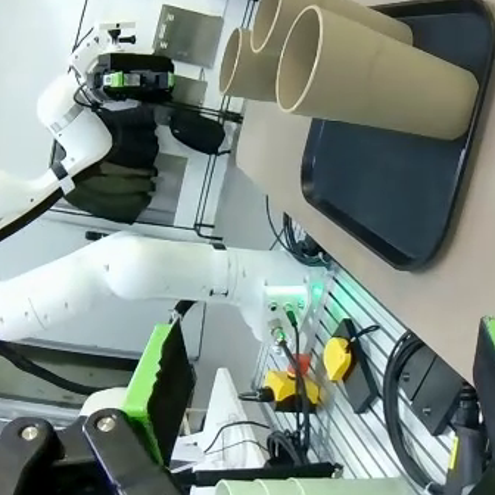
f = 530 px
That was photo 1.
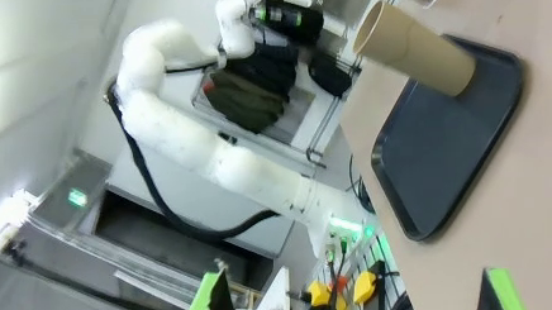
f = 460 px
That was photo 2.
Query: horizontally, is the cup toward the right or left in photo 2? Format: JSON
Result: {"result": "right"}
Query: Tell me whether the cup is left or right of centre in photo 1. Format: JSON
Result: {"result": "right"}
